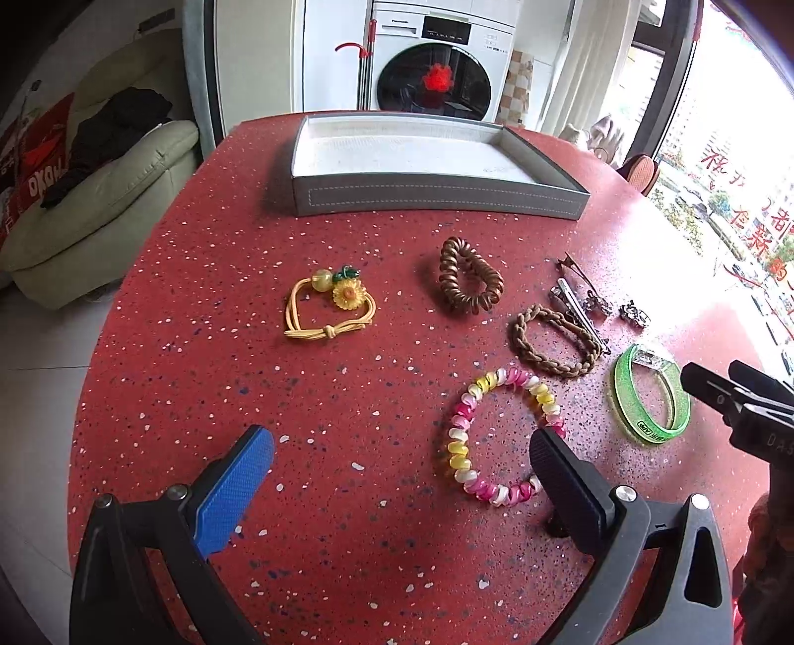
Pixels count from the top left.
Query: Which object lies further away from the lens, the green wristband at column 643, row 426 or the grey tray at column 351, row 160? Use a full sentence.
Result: Given the green wristband at column 643, row 426 and the grey tray at column 351, row 160, the farther one from the lens is the grey tray.
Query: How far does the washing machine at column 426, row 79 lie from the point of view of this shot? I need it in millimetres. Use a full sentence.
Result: In this image, the depth of the washing machine at column 426, row 79 is roughly 932 mm.
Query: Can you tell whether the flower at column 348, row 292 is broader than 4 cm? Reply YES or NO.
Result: NO
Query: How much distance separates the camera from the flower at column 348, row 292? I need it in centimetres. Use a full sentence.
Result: From the viewpoint of this photo, the flower at column 348, row 292 is 17.3 cm away.
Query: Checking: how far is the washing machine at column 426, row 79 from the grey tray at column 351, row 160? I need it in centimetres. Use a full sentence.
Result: The actual distance between the washing machine at column 426, row 79 and the grey tray at column 351, row 160 is close to 110.3 cm.
